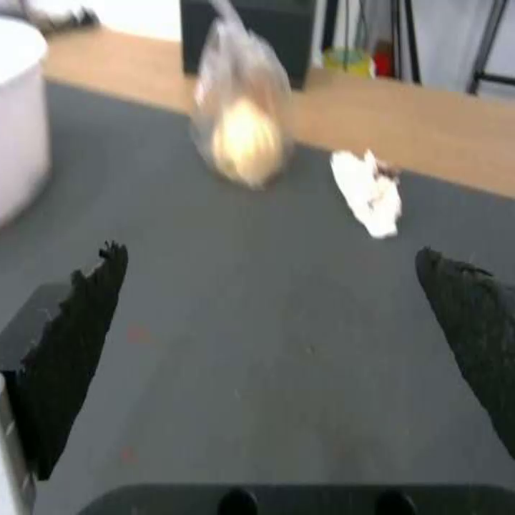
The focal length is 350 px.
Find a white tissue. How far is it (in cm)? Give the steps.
Location: (371, 195)
Edge pixels: (351, 153), (395, 235)
Apparent size = √((395 − 351)² + (235 − 153)²) = 93 px
Real size ≈ 8.8 cm
Distance = focal length × real size / apparent size = 350 × 8.8 / 93 = 33.1 cm
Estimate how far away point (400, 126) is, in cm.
47.1
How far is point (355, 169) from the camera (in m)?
0.351
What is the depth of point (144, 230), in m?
0.304
